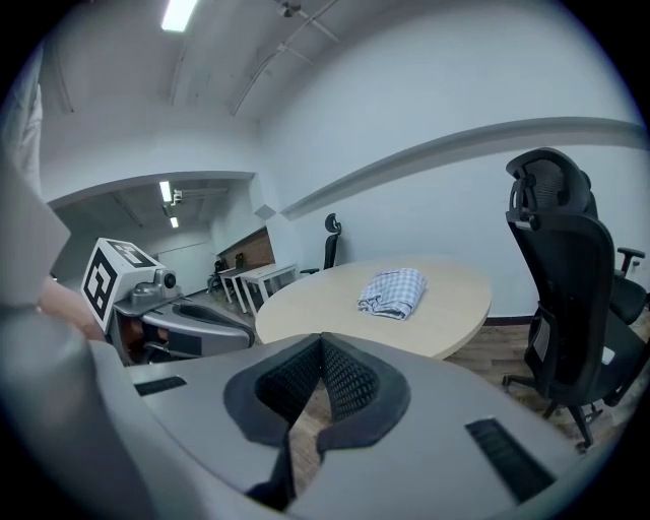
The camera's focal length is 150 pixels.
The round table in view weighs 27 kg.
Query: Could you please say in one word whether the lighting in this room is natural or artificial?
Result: Artificial
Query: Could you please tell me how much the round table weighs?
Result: The round table weighs 27 kg.
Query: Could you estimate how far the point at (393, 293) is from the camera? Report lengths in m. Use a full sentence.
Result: Measured from the camera, the point at (393, 293) is 0.40 metres away.
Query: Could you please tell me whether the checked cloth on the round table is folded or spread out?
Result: The checked cloth is folded.
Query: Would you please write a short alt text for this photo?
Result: A wide-angle view from a gripper facing a round table with a checked cloth on it, with black office chairs nearby.
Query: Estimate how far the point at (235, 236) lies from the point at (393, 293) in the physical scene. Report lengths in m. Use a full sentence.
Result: The distance from the point at (393, 293) to the point at (235, 236) is 4.13 metres.
